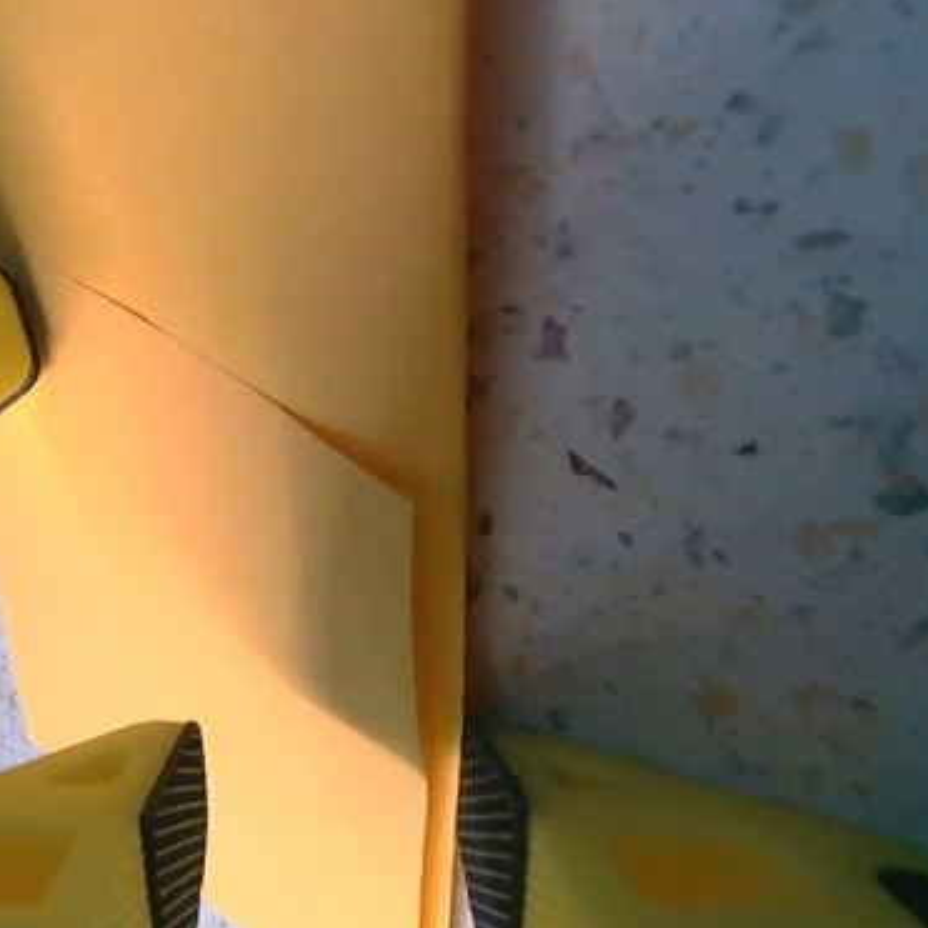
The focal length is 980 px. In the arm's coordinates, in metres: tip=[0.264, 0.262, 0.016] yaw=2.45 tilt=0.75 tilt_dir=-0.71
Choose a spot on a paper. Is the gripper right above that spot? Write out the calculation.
Paper: at (171, 13)
Going straight down, the gripper lands at: (388, 725)
Error right in the picture ≈ -0.024 m
Error up in the picture ≈ 0.066 m
Picture right, in the arm's axes = (cos(yaw), sin(yaw)) = (cos(2.45), sin(2.45)) = (-0.770, 0.638)
Picture up, in the arm's axes = (-sin(yaw), cos(yaw)) = (-0.638, -0.770)
Move = error right × picture right + error up × picture up = -0.024 × (-0.770, 0.638) + 0.066 × (-0.638, -0.770) = (-0.024, -0.066) m
Goal = tip + move = (0.264, 0.262) + (-0.024, -0.066) = (0.240, 0.196) m
Length of the move = √((-0.024)² + (-0.066)²) = 0.070 m
Lined up (within 0.02 m)? 0.070 ≥ 0.02, so no
